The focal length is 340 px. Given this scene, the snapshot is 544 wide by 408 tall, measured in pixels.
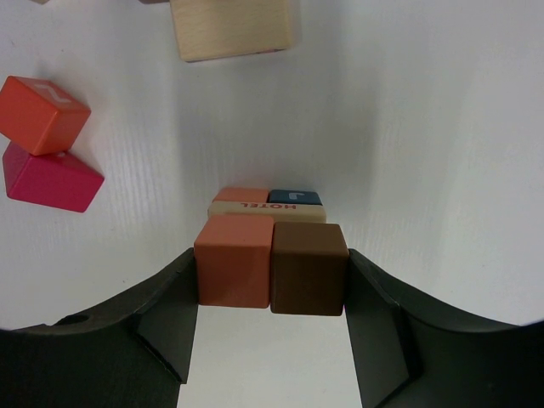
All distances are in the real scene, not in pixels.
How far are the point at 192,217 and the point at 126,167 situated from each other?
51 mm

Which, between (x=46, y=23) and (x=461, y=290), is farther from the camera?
(x=461, y=290)

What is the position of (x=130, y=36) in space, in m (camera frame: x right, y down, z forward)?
(-0.082, -0.096, 0.185)

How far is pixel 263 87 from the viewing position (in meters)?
0.191

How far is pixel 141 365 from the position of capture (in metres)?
0.078

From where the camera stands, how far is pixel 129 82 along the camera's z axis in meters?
0.191

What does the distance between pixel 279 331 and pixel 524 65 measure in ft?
0.728

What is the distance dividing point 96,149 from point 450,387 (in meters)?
0.213

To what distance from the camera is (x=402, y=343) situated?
3.07 inches

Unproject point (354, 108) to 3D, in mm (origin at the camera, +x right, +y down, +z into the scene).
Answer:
(44, -58, 193)

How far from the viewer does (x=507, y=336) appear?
44mm

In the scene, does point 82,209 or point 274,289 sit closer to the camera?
point 274,289

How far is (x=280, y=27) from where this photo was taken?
0.170 metres

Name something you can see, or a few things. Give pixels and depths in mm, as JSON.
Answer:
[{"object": "tower", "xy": [266, 212], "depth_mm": 166}, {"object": "wood blocks", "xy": [235, 259], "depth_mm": 130}]

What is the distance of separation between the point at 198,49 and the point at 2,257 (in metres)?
0.193

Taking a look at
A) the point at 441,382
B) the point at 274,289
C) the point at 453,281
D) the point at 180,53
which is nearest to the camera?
the point at 441,382

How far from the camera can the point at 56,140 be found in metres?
0.184

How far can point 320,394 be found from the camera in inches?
9.90
